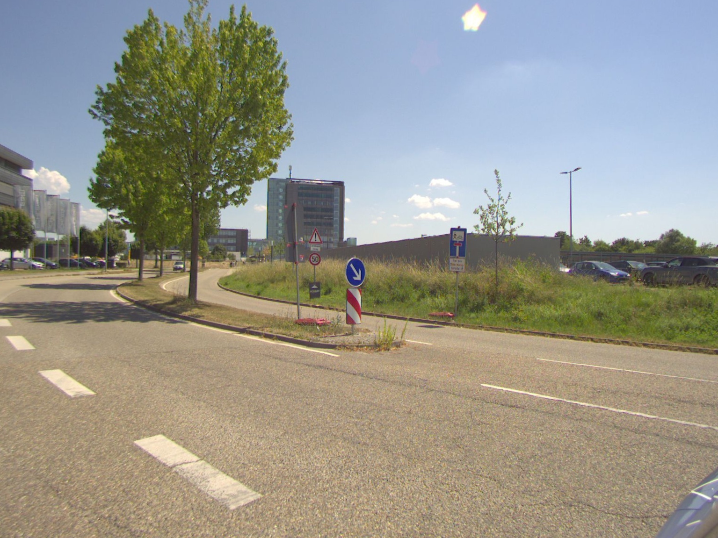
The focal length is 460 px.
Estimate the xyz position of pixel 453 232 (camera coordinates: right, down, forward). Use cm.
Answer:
(303, -114, 1512)

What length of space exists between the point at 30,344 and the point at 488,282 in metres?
13.9

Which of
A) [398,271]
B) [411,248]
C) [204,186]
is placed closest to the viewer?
[204,186]

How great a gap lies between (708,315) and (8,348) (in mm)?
15714

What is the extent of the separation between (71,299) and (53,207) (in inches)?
1519

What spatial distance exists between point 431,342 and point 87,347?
679 centimetres

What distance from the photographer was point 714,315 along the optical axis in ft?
41.3

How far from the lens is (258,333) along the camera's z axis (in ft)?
33.6

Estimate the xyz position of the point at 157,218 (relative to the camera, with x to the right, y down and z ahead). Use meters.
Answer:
(-11.75, -2.84, 26.39)

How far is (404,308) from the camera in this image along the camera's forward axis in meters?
17.3

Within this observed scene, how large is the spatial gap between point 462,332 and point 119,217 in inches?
914

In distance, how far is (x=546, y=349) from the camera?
10189mm

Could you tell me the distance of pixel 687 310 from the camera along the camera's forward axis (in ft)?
43.5

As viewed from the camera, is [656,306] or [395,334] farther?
[656,306]

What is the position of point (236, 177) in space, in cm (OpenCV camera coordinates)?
(-376, -272, 1406)

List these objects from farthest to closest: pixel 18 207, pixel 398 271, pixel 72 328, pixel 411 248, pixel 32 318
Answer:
pixel 18 207, pixel 411 248, pixel 398 271, pixel 32 318, pixel 72 328

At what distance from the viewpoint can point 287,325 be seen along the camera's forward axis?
10697 millimetres

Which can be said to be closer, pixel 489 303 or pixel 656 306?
pixel 656 306

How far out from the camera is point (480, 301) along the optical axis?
16052 millimetres

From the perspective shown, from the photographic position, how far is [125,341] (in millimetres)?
8092

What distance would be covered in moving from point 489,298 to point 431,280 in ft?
10.3

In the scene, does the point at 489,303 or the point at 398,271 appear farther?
the point at 398,271

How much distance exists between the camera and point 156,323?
441 inches
